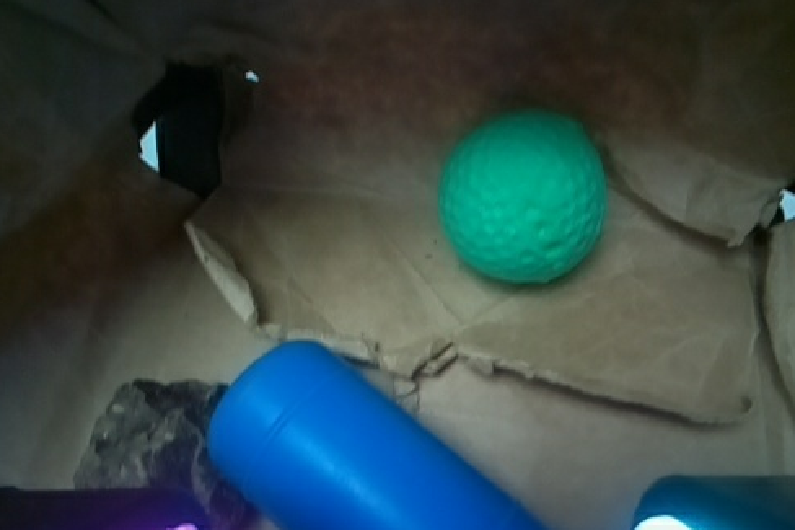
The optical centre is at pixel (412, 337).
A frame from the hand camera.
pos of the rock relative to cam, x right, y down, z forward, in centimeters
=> (-5.1, 1.9, 10.5)
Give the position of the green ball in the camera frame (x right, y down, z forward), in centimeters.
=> (2.3, -3.0, 11.4)
